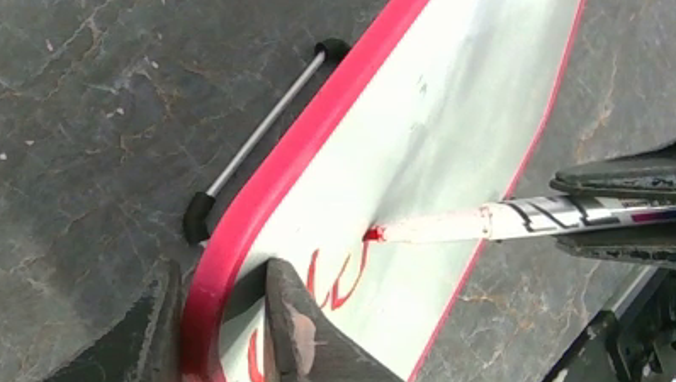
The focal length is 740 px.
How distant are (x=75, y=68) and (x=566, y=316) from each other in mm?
394

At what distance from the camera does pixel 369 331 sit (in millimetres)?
257

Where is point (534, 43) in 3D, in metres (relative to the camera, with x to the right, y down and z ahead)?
(0.079, -0.061, 0.316)

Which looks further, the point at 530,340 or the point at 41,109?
the point at 530,340

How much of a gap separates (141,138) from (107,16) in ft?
0.20

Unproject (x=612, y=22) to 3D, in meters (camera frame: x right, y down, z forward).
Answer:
(0.230, -0.144, 0.663)

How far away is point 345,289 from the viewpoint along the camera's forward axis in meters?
0.21

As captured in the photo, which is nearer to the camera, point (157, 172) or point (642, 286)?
point (157, 172)

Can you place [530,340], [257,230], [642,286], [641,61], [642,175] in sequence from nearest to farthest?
[257,230] → [642,175] → [530,340] → [642,286] → [641,61]

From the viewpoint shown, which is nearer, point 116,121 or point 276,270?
point 276,270

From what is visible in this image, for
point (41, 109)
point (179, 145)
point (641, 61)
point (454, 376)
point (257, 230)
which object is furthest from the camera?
point (641, 61)

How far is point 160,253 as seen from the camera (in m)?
0.34

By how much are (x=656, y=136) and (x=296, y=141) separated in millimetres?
616

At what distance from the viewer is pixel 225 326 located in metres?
0.13

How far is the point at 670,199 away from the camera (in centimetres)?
19.1

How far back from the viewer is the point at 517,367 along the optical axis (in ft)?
1.67

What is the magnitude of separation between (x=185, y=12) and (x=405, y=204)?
0.639ft

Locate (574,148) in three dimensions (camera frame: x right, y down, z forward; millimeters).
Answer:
(178, -33, 594)

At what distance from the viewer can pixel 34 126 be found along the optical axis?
30.6 centimetres

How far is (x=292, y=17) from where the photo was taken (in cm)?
41.6

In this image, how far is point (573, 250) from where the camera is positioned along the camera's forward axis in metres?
0.21

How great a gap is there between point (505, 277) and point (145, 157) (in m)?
0.28

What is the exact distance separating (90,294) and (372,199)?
17.4 centimetres
